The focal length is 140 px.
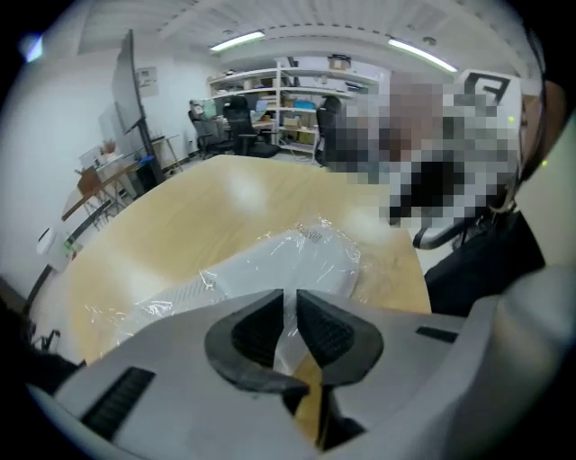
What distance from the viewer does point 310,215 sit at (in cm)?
22.5

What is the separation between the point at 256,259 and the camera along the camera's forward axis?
150mm

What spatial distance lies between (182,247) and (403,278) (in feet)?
0.992

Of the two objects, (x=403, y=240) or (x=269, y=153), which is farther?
(x=269, y=153)

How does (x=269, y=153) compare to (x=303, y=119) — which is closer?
(x=269, y=153)

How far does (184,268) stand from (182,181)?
0.291 meters

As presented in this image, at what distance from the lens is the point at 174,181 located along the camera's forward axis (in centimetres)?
30.5

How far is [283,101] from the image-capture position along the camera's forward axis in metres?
2.350

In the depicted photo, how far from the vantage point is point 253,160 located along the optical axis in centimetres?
42.1

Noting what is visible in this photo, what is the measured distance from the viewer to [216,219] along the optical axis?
0.204 m

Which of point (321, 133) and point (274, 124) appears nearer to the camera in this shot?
point (321, 133)

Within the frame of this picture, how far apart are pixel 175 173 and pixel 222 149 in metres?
1.358

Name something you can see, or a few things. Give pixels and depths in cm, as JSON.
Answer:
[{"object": "shoe", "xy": [270, 265], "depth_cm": 14.6}]

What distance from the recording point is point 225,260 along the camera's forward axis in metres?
0.150

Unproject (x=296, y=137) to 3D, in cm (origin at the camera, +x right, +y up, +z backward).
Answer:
(19.6, 237.6, -329.6)

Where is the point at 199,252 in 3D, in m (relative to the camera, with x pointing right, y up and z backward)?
(-0.117, -0.036, -0.156)

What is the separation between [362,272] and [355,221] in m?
0.099

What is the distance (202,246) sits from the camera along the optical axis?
164 mm
